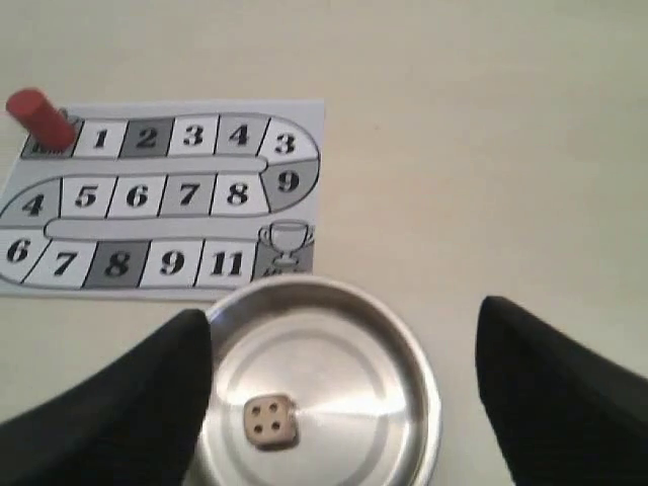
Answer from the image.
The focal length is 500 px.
The distance from the camera to the spot at pixel (549, 443) is 0.086 m.
The spot at pixel (506, 288) lies at roughly 0.385 m from the camera.
From where the picture was taken, the spot at pixel (176, 388) is about 0.098 m away.
The photo places the spot at pixel (532, 161) at a depth of 0.438 m.
The distance separating the spot at pixel (64, 443) and the spot at pixel (549, 443) is roughly 0.075 m.
The direct distance between the spot at pixel (176, 388) and the spot at pixel (506, 288) works out to 0.334 m.
Between the spot at pixel (625, 237) and the spot at pixel (64, 443), the one closer to the camera is the spot at pixel (64, 443).
From where the picture was taken, the spot at pixel (164, 262) is about 0.420 m away.
